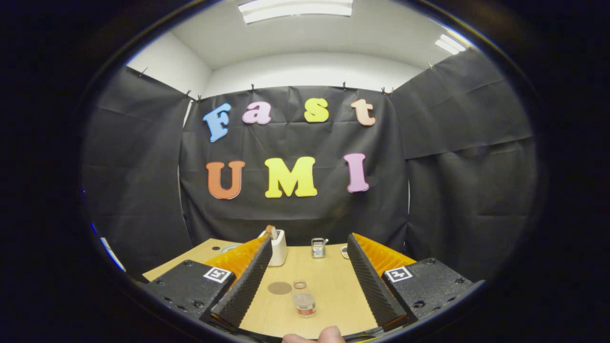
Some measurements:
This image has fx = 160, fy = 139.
Could you estimate how much farther the point at (263, 67) is from the camera than the point at (372, 170) (meters)?
around 0.362 m
Tell me which of the point at (359, 75) and the white toaster-like box @ (278, 247) sits nearer to the lens.
the white toaster-like box @ (278, 247)
Camera-to-flat brown coaster @ (279, 287) range (meters)?
around 0.449 m
Next: the point at (302, 65) or the point at (301, 142), which is closer to the camera?
the point at (301, 142)
